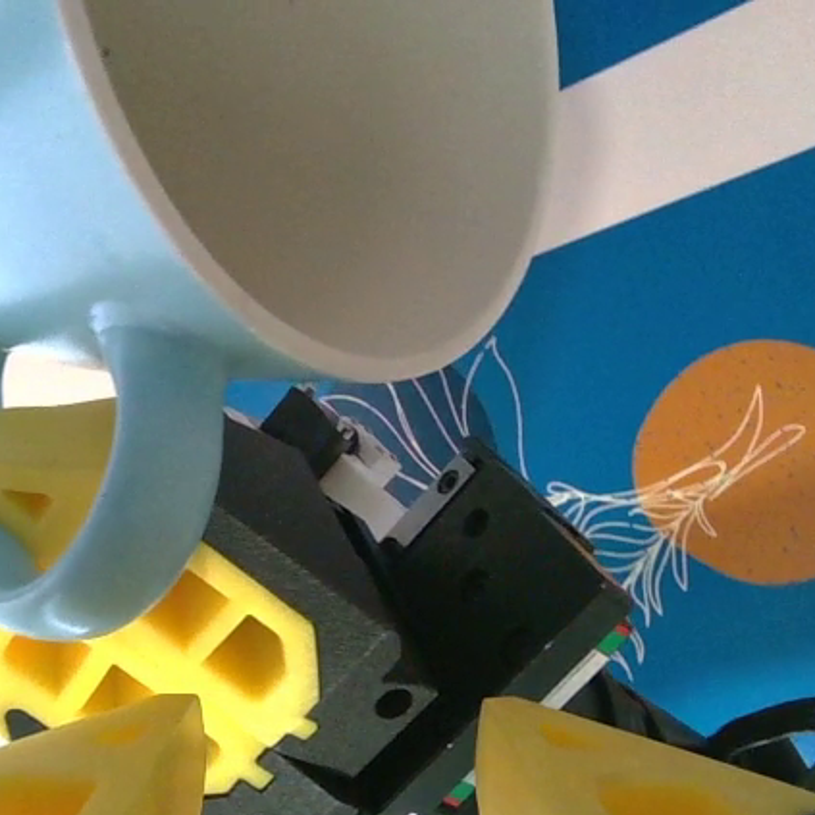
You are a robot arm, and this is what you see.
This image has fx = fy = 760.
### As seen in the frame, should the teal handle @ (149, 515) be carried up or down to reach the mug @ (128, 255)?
up

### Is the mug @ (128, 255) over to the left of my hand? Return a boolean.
true

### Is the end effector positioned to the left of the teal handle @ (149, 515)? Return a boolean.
false

